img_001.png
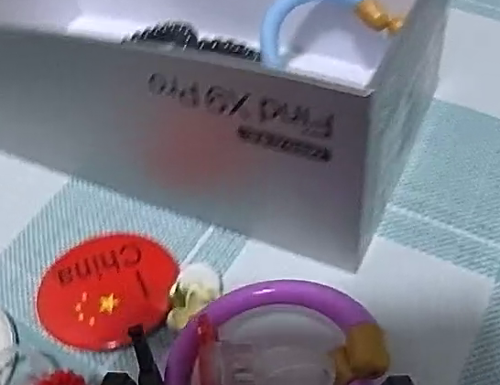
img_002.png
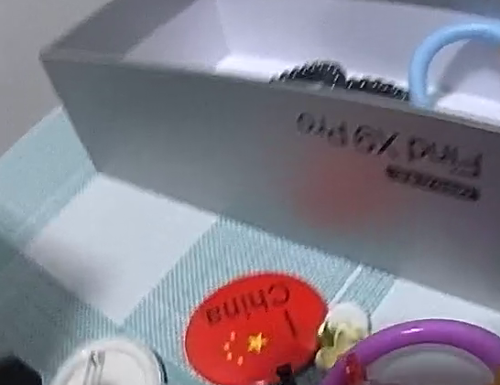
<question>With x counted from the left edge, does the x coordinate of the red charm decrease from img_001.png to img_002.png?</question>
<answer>no</answer>
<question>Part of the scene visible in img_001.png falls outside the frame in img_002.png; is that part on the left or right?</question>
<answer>right</answer>
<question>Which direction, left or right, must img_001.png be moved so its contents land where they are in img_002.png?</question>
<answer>right</answer>
